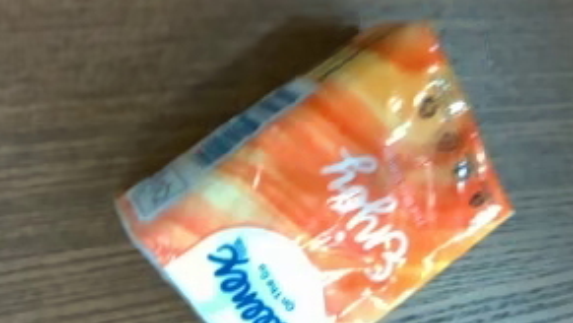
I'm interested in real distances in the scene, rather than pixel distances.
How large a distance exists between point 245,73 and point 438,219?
5.5cm

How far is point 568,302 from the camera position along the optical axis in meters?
0.202

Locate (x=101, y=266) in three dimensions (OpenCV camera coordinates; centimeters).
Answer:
(-4.3, 2.5, 14.7)

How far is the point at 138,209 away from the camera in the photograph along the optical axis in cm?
13.0

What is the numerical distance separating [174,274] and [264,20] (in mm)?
62

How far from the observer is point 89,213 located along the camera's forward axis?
144 millimetres

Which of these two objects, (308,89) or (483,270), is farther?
(483,270)

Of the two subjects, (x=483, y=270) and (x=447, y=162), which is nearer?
(x=447, y=162)

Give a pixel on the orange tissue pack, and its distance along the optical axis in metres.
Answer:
(316, 207), 0.130 metres

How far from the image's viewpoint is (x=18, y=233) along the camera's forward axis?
139 millimetres

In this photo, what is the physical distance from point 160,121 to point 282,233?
0.040m

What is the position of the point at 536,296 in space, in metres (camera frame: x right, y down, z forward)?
(0.078, 0.042, 0.196)

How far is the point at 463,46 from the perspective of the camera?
170mm

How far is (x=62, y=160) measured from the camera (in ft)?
0.458

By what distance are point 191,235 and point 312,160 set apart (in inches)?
1.10

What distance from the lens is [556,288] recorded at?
0.199m

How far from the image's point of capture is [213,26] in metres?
0.146

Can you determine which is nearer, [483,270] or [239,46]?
[239,46]
